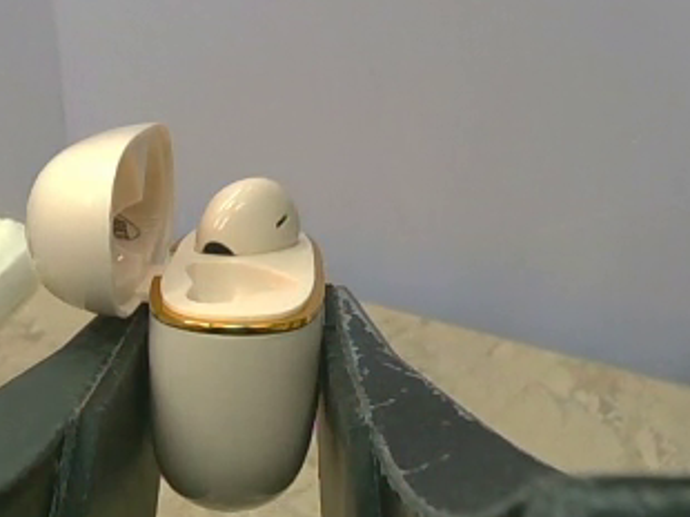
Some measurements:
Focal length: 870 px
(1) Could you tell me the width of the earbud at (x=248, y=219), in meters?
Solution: 0.015 m.
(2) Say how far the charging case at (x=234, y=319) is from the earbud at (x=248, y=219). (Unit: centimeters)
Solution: 2.6 cm.
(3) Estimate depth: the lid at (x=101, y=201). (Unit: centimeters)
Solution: 10.5 cm.
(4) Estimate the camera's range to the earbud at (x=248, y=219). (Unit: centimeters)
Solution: 13.2 cm.
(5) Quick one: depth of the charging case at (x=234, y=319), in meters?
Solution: 0.108 m.
